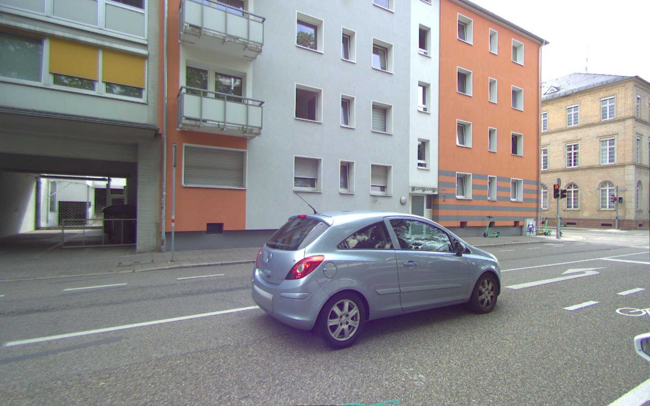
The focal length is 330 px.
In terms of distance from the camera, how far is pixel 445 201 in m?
17.5

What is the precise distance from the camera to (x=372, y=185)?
15.5 m

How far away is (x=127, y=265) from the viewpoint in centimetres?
853

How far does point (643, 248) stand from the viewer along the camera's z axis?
13208 millimetres

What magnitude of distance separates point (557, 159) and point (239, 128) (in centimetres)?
3758

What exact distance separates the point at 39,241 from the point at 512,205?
77.7ft

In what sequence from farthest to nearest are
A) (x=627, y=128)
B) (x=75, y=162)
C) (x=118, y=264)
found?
(x=627, y=128) > (x=75, y=162) > (x=118, y=264)

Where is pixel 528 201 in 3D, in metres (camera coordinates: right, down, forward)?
(13.05, -0.24, 21.58)

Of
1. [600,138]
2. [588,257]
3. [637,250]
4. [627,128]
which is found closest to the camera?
[588,257]

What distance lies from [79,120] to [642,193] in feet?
147

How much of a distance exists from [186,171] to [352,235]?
899 cm

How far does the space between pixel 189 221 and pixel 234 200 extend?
1635 millimetres

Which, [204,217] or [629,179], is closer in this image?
[204,217]

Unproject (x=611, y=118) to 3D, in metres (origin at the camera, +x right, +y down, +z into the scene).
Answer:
(27.41, -8.06, 32.20)

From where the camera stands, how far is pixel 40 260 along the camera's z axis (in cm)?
872

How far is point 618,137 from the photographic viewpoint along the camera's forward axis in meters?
31.8

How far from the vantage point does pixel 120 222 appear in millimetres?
12160

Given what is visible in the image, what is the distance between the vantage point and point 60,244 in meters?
10.9

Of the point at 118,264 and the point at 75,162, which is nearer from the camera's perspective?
the point at 118,264

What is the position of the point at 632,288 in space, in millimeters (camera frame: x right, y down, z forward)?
(5712, 1494, 6246)

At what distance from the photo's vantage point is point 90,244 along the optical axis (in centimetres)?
1133

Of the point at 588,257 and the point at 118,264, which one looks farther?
the point at 588,257

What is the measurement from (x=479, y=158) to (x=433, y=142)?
3.75 m
